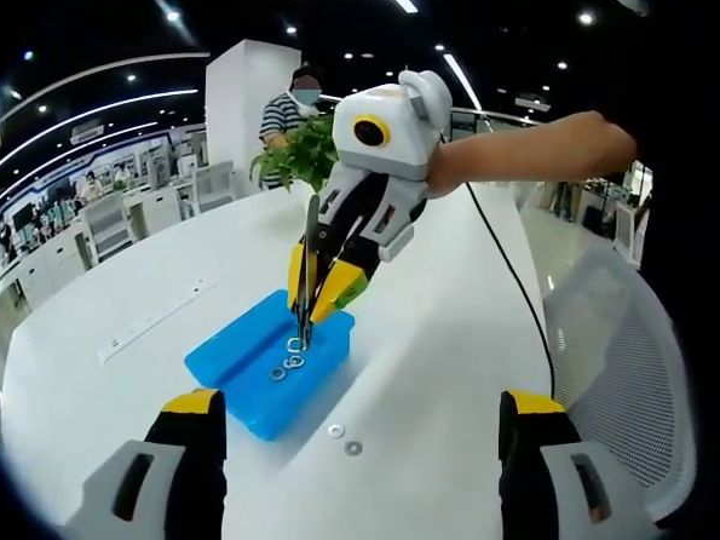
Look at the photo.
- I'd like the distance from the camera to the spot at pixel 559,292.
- about 36.7 cm
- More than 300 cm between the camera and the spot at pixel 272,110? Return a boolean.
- false
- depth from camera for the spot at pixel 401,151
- about 16.3 cm
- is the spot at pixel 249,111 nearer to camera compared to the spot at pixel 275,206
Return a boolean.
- false
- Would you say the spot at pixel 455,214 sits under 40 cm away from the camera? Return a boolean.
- false
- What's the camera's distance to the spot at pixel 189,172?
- about 262.4 cm
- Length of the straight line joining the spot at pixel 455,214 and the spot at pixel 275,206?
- about 67.1 cm
